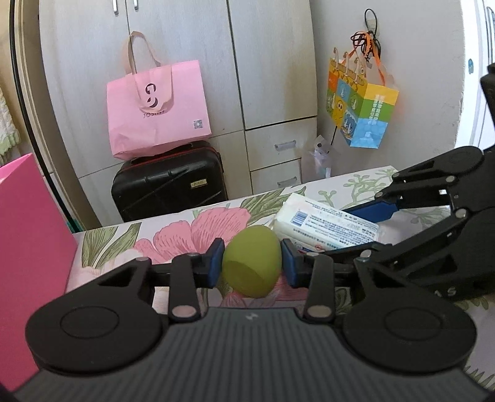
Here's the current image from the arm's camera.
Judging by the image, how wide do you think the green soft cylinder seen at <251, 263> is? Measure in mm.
Best guess: 35 millimeters.
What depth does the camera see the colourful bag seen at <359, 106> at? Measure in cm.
Depth: 52.8 centimeters.
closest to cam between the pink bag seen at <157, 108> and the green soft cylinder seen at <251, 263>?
It's the green soft cylinder.
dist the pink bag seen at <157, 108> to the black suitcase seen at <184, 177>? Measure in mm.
Straight line: 230 millimeters.
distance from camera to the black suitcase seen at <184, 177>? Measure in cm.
Looks like 64.5 centimeters.
